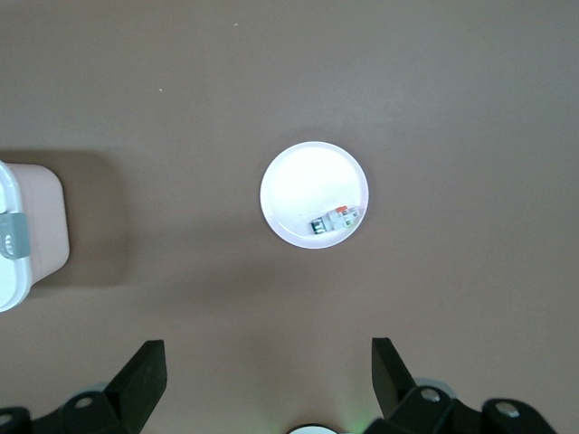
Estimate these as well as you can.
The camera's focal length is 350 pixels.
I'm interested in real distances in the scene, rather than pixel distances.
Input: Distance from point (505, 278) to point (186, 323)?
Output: 59.6 centimeters
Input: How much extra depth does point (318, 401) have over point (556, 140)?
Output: 9.4 centimeters
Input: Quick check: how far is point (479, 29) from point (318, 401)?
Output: 72.5 centimeters
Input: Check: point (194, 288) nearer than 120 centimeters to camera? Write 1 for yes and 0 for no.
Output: 1
